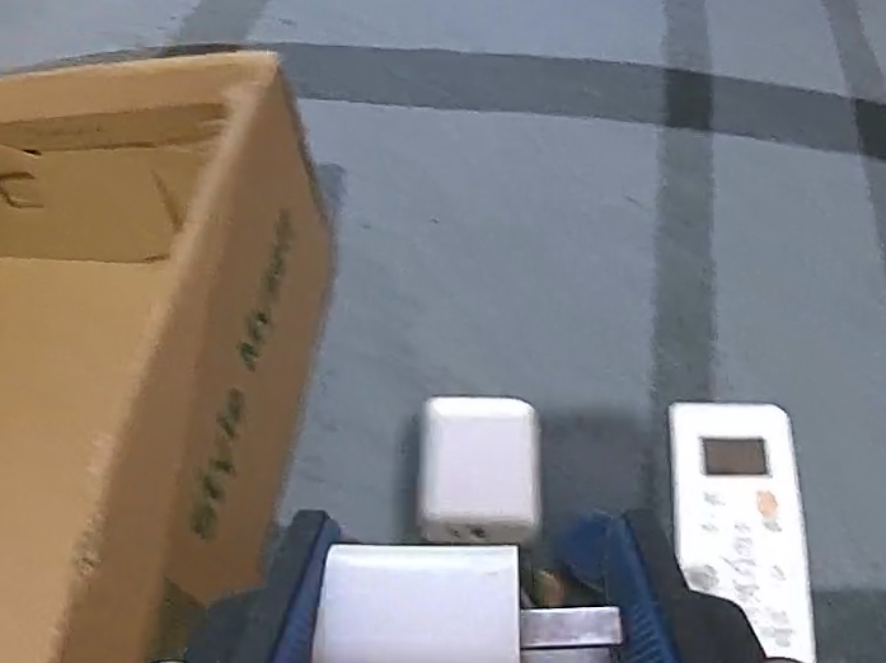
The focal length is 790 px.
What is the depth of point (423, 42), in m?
0.456
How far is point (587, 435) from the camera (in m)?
0.305
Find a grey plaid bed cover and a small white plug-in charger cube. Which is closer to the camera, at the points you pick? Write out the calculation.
Grey plaid bed cover: at (678, 93), depth ~ 42.2 cm
Small white plug-in charger cube: at (479, 448), depth ~ 28.4 cm
Comparison: 28.4 < 42.2
Closer to the camera: small white plug-in charger cube
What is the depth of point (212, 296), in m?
0.225
